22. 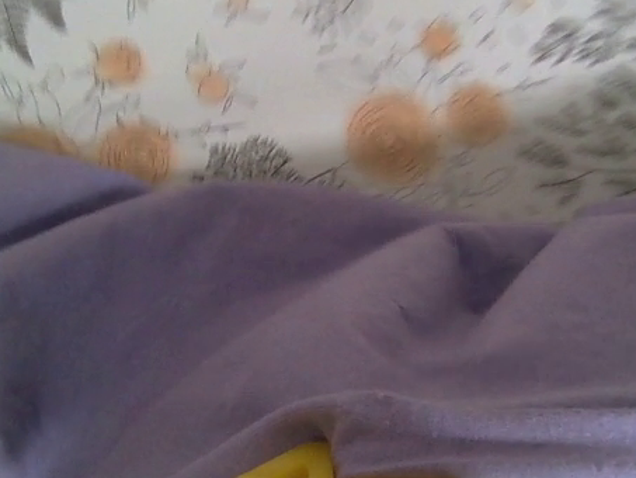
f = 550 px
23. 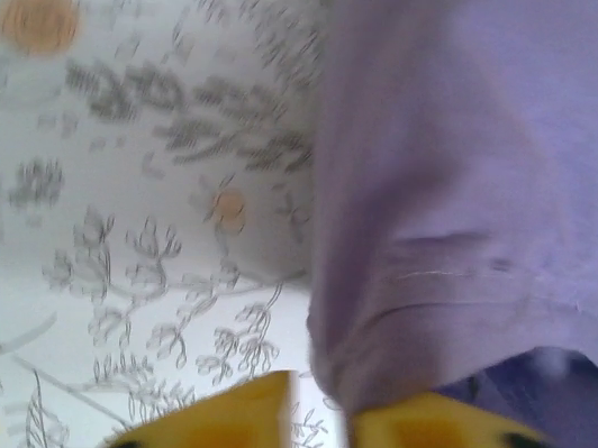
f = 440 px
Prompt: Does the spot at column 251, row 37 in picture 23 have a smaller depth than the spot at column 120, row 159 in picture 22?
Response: yes

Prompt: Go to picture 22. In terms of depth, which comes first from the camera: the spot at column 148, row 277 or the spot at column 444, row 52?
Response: spot at column 148, row 277

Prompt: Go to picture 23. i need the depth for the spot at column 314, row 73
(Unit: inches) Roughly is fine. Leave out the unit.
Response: 7

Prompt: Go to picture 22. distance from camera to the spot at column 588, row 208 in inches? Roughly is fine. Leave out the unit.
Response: 10

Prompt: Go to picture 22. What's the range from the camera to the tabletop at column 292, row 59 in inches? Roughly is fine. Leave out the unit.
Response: 9

